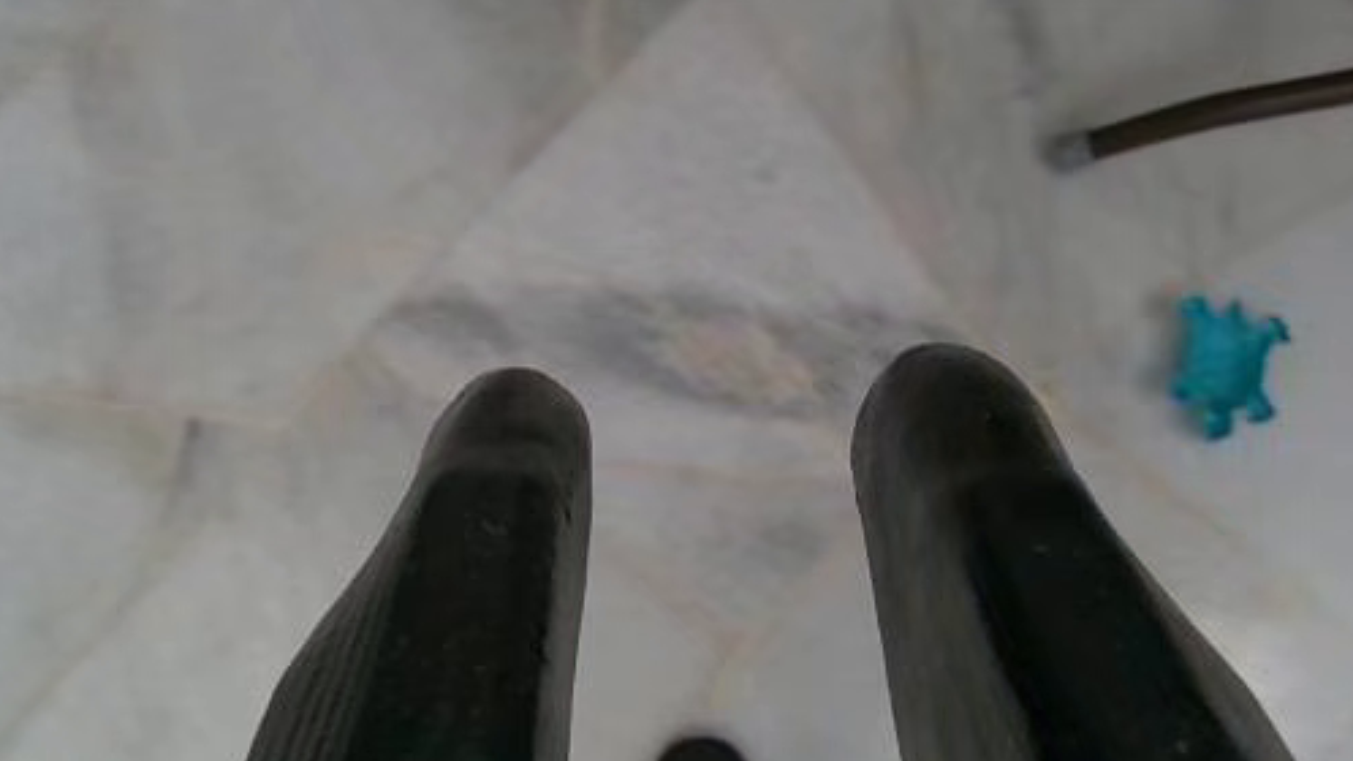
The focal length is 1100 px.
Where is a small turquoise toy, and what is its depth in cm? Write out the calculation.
Location: (1226, 346)
Endpoints: (1223, 435), (1236, 302)
Size in pixels = √((1236 − 1223)² + (435 − 302)²) = 134 px
Physical size ≈ 8.7 cm
Distance = focal length × physical size ÷ size in pixels = 1100 × 8.7 ÷ 134 = 71.4 cm
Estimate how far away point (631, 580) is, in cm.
67.7
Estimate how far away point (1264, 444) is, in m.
0.692
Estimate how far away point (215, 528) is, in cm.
69.2
